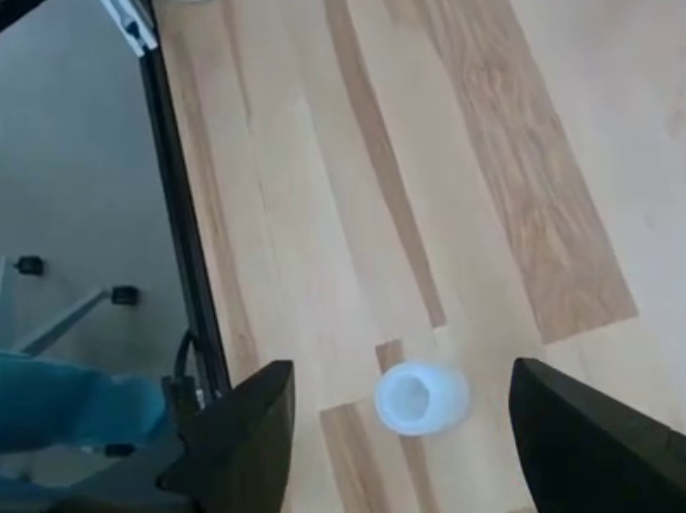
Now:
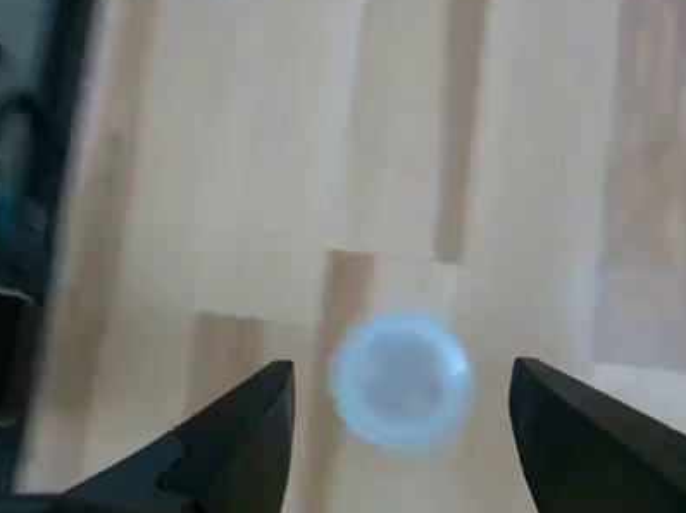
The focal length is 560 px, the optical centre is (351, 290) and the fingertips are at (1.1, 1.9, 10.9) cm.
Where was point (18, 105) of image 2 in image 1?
[188, 340]
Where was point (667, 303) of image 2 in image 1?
[572, 291]
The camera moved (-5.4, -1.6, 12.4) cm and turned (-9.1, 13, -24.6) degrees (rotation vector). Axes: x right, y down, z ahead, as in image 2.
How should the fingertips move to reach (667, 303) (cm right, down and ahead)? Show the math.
Match in image 1: (572, 291)
Lens distortion: small
Corrected for the turn = (572, 291) rotated by (9.1, -13, 24.6) degrees = (438, 267)
Disparity in x = 438 - 667 = -229 px
Pixels from centre = 438 - 351 = 87 px
Depth = (focal length · move right - pixels from centre · move ahead) / disparity = (560 · (-5.4) - 87 · 12.4) / (-229) = (-3024 - 1078.8) / (-229) = -4102.8 / (-229) = 17.9 cm
Right of the camera = (x - centre x) · depth / focal length = (667 - 351) · 17.9 / 560 = 10.1 cm
Down from the camera = (y - centre y) · depth / focal length = (303 - 290) · 17.9 / 560 = 0.4 cm
Offset = (right, down, depth) - fingertips = (10.1, 0.4, 17.9) - (1.1, 1.9, 10.9) = (9.0, -1.5, 7.0) cm
Between the fingers? no
